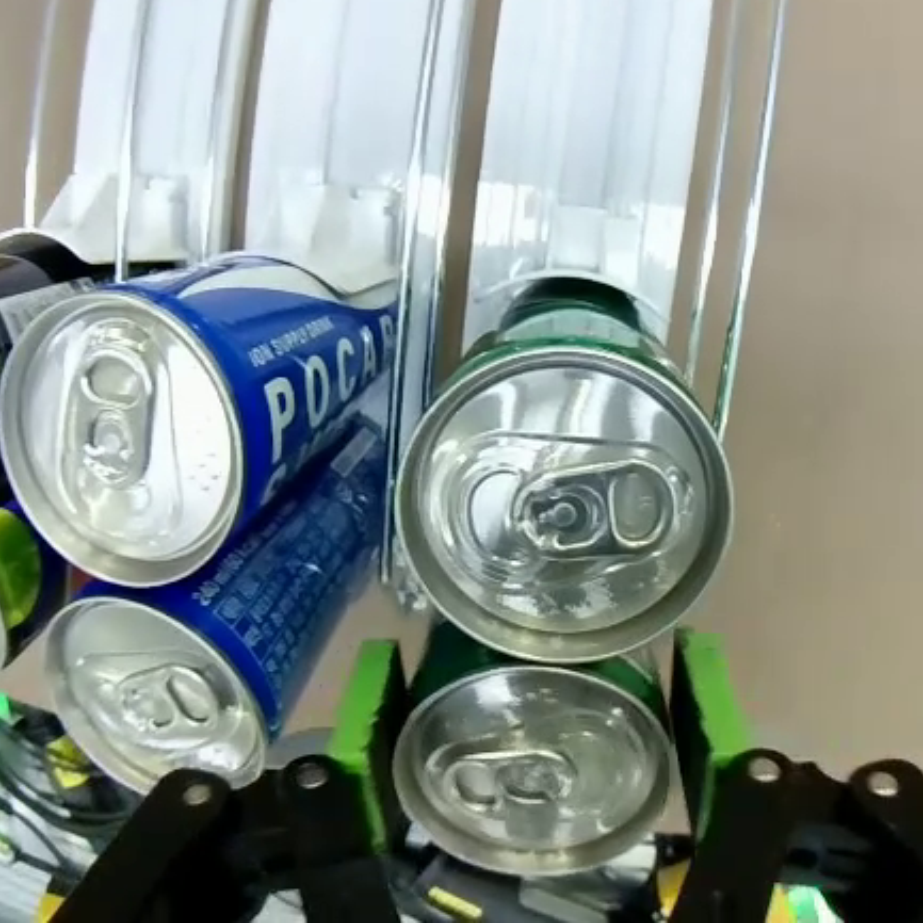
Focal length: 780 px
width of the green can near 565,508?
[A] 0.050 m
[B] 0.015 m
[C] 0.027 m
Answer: A
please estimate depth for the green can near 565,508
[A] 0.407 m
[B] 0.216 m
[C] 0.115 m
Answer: C
